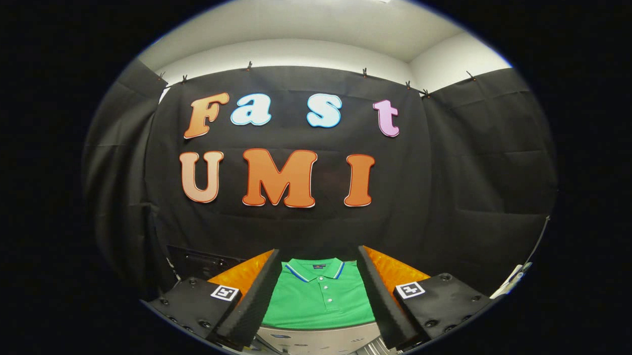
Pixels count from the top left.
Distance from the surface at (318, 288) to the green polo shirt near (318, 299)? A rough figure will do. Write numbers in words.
Four centimetres.

